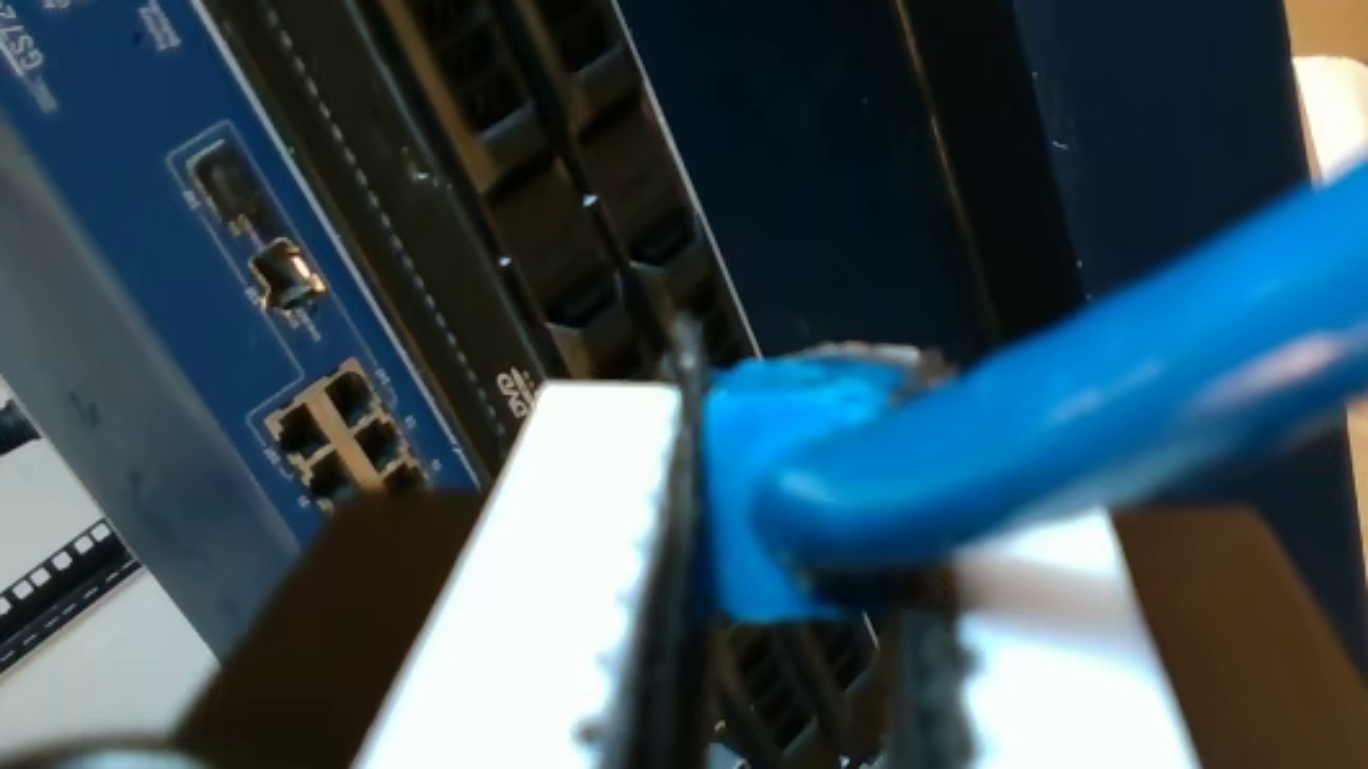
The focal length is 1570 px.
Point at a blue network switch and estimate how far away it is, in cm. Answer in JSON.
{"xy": [140, 122], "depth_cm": 31.6}
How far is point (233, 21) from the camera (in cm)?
31.8
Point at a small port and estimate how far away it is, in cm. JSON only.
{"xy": [352, 398], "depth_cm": 36.4}
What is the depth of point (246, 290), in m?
0.34
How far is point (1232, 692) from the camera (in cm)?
7.7
